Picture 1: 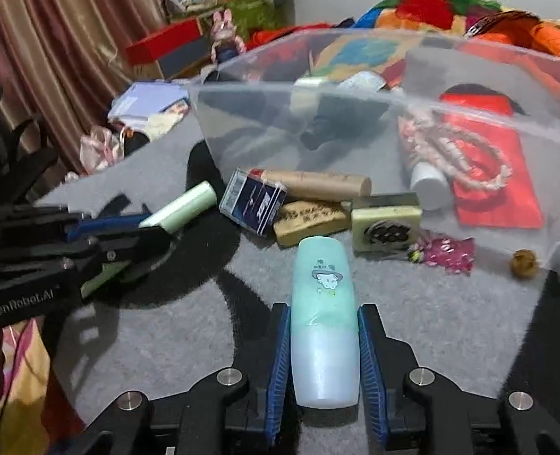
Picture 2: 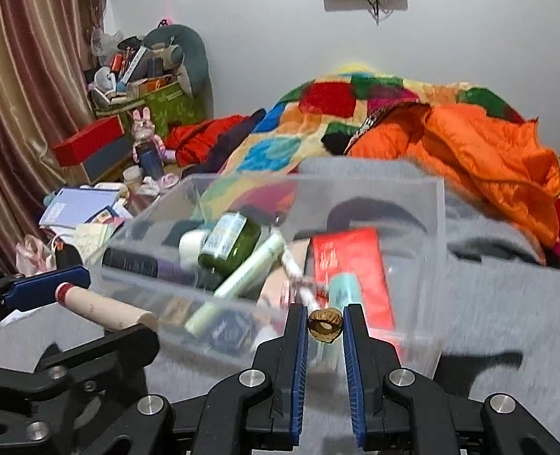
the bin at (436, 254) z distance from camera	17.1 cm.
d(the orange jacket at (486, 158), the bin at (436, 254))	32.6 cm.
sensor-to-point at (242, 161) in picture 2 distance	75.6 cm.
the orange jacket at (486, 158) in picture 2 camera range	39.6 cm.
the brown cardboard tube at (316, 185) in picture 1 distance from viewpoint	17.6 cm.
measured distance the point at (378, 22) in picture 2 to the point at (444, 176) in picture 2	135.4 cm.
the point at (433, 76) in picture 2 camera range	142.2 cm.
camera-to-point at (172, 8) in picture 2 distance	164.5 cm.
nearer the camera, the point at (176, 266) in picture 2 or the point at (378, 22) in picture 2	The point at (176, 266) in picture 2.
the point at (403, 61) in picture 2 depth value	144.1 cm.
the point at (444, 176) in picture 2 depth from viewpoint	42.9 cm.
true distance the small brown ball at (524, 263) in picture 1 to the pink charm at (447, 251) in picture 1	4.1 cm.
